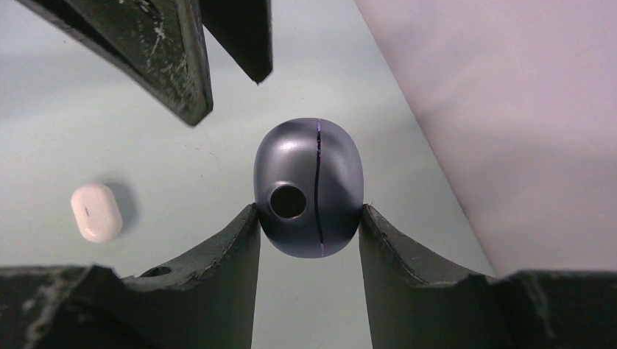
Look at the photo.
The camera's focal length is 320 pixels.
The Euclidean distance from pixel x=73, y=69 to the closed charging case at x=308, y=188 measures 0.431 m.
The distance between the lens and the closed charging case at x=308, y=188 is 0.127 m.
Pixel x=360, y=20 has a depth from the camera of 0.655 m.
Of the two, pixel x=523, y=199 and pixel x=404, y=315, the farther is pixel x=523, y=199.
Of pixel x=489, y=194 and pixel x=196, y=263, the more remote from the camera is pixel x=489, y=194.
